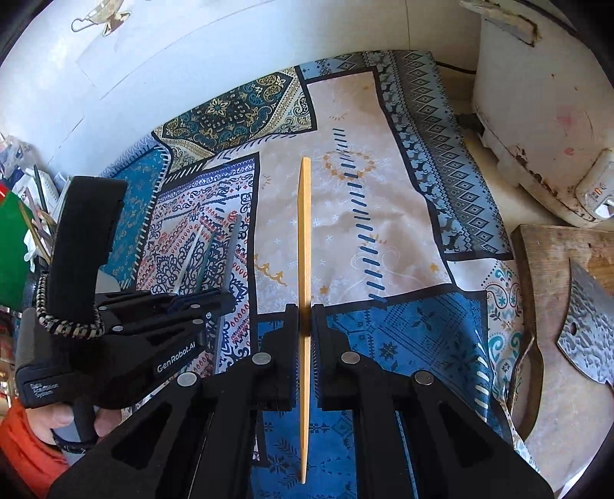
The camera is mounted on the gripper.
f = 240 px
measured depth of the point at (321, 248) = 0.200m
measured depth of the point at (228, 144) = 0.301m
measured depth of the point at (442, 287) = 0.149m
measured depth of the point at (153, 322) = 0.117m
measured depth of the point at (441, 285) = 0.150m
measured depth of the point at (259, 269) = 0.206m
